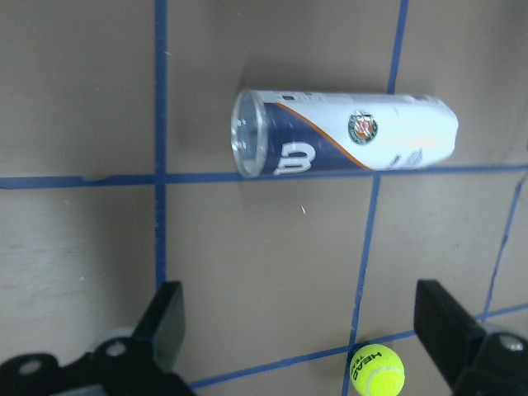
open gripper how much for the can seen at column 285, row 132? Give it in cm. 7
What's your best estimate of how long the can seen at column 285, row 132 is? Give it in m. 0.22
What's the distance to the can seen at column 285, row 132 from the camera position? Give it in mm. 304
